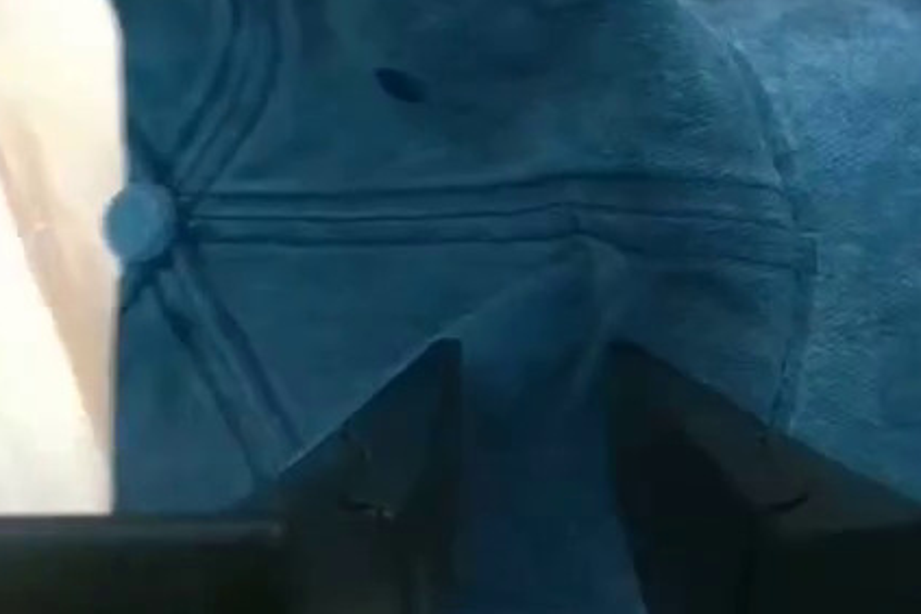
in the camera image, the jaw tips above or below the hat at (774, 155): Below.
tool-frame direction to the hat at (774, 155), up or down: Up.
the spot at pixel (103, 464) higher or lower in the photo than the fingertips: Lower.
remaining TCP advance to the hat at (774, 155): 1.4 centimeters.
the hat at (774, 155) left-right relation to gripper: Right.
